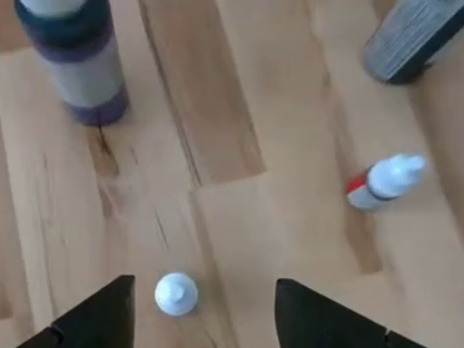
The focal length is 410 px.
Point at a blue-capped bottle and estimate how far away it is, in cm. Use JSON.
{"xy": [66, 24], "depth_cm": 14.2}
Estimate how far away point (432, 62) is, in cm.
20.3
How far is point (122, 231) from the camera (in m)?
0.207
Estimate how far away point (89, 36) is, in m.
0.151
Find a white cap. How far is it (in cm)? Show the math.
Position in the image: (177, 291)
Edges: (155, 293), (197, 293)
Apparent size = 197 - 155 = 42 px
Physical size ≈ 1.8 cm
Distance = focal length · physical size / apparent size = 410 · 1.8 / 42 = 17.6 cm
